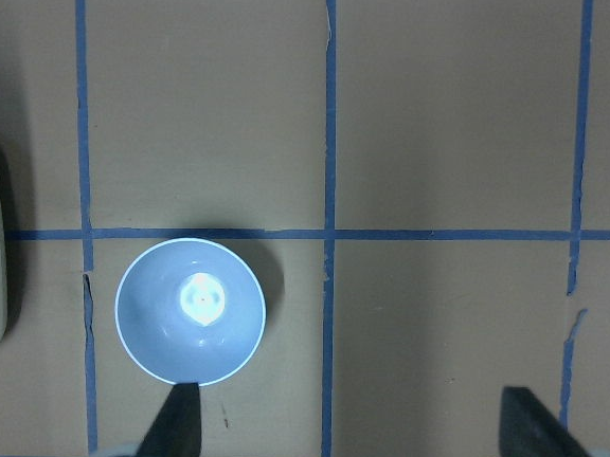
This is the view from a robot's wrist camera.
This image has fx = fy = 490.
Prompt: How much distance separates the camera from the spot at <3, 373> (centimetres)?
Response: The camera depth at the spot at <3, 373> is 49.9 cm.

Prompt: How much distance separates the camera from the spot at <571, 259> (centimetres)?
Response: The camera depth at the spot at <571, 259> is 48.5 cm.

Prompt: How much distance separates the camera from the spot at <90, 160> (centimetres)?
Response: The camera depth at the spot at <90, 160> is 48.1 cm.

